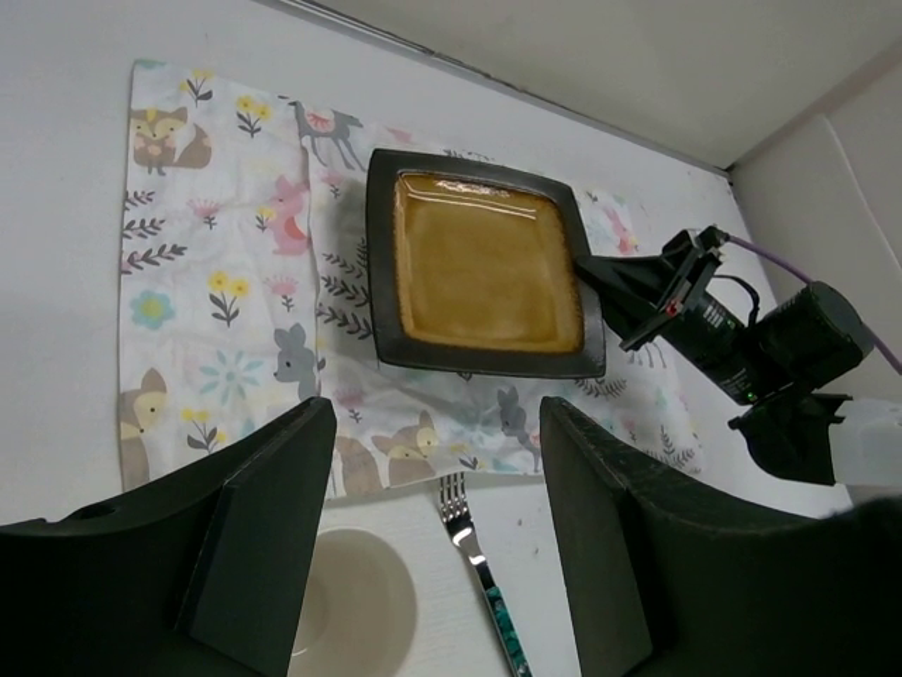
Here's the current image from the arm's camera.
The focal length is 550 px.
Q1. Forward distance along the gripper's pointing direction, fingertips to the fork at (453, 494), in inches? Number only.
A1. 3.8

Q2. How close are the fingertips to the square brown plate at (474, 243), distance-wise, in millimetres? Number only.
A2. 327

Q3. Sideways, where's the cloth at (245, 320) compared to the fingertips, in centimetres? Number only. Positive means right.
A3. -14.1

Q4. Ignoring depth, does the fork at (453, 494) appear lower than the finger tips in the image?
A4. yes

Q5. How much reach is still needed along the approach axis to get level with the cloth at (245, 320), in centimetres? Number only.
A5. 17.7

